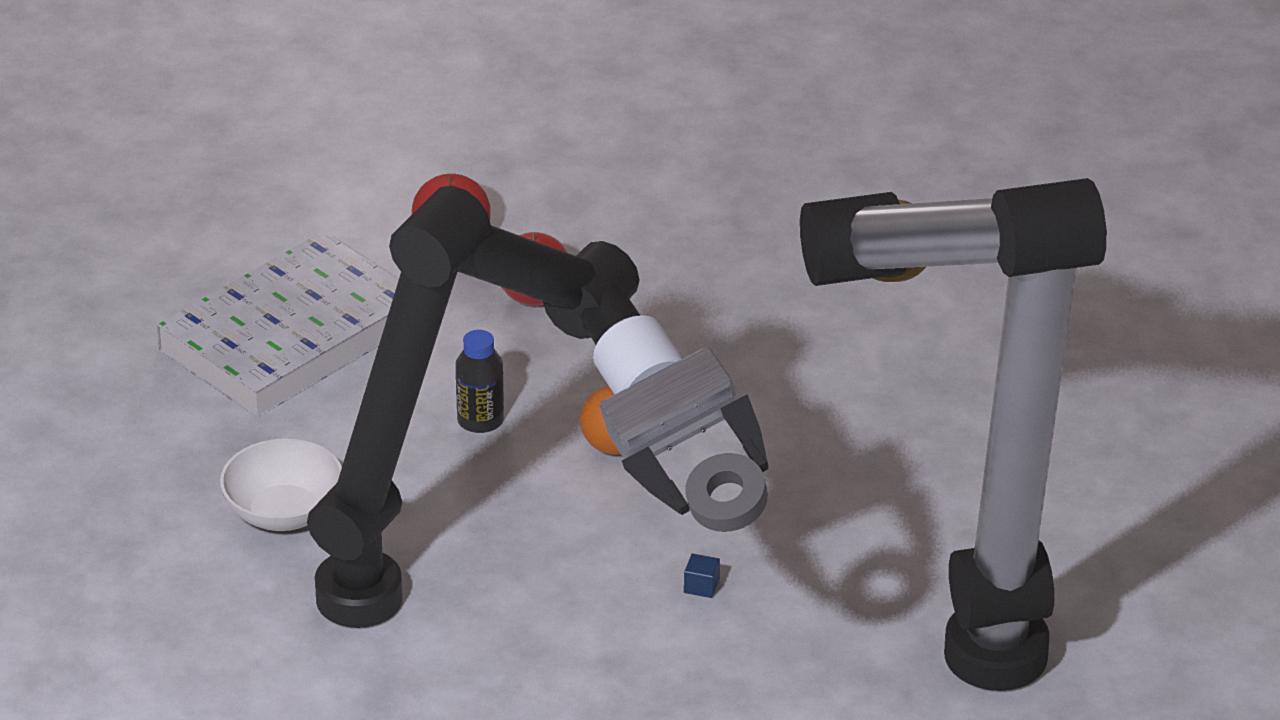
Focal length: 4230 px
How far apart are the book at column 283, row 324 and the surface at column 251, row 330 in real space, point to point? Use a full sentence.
Going straight from the book at column 283, row 324 to the surface at column 251, row 330 covers 0.03 metres.
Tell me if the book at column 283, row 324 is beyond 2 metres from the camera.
Yes
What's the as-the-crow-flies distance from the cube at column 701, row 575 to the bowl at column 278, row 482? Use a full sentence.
The distance separating the cube at column 701, row 575 and the bowl at column 278, row 482 is roughly 0.44 metres.
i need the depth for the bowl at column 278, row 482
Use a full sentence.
From the lens, the bowl at column 278, row 482 is about 4.12 metres away.
